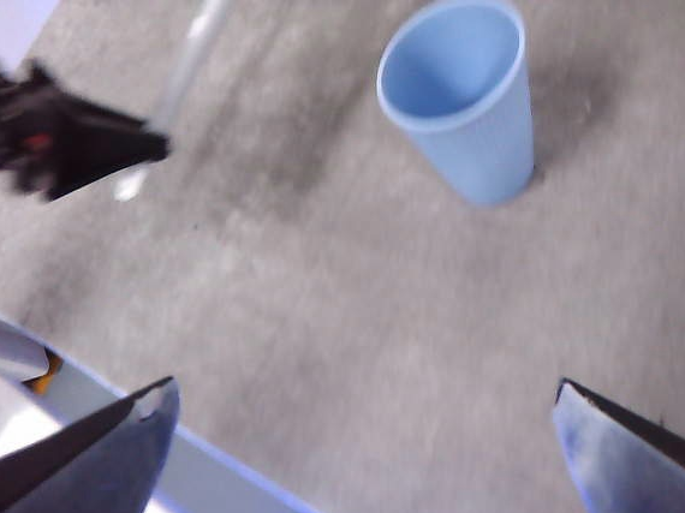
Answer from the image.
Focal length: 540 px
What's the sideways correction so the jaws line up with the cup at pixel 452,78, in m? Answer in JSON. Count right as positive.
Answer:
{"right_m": 0.052}
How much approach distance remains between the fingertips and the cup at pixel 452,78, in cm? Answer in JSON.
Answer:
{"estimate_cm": 24.6}
